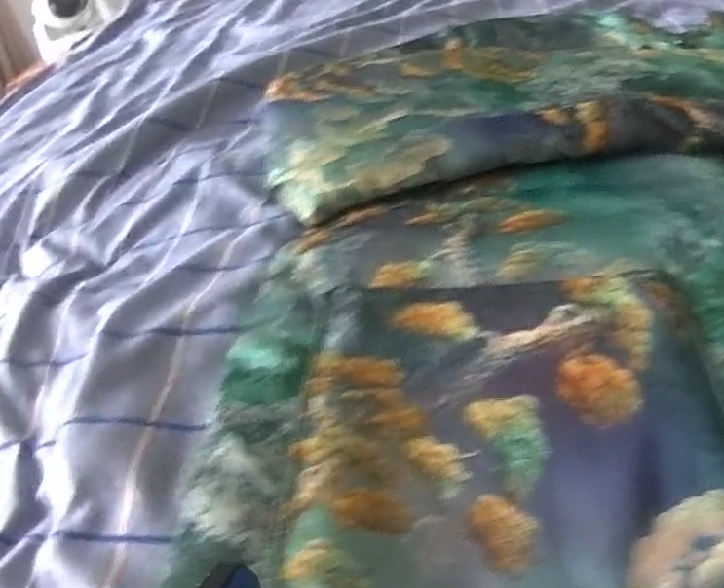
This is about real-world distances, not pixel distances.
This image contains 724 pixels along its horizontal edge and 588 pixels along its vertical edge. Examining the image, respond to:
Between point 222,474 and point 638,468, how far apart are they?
12.5 centimetres

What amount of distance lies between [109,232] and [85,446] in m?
0.202

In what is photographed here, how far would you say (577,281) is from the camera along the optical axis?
0.213 m

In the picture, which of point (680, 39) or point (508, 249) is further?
point (680, 39)

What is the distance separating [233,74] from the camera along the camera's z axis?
498 millimetres

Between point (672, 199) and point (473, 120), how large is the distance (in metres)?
0.107

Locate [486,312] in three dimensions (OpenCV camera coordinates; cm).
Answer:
(4.4, 0.7, 21.1)

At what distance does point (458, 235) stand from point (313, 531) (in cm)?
14.4

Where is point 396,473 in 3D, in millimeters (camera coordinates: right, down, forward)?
(9, 51, 168)

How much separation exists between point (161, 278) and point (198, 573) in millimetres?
189

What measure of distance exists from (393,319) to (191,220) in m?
0.202

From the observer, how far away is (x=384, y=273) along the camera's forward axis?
0.794 ft

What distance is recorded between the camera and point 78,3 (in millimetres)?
1790

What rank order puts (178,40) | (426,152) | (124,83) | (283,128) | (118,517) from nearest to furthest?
1. (118,517)
2. (426,152)
3. (283,128)
4. (124,83)
5. (178,40)

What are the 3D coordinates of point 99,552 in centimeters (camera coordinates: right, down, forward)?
(-10.1, 8.8, 19.2)

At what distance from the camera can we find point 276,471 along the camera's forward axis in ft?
0.576

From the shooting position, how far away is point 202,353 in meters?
0.262

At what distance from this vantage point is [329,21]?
0.674 meters

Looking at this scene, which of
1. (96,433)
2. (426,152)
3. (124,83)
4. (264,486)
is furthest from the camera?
(124,83)

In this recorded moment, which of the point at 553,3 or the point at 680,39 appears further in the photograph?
the point at 553,3

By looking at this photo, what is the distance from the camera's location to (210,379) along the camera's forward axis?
0.822 ft

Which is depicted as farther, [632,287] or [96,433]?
[96,433]

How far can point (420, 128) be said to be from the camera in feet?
0.993
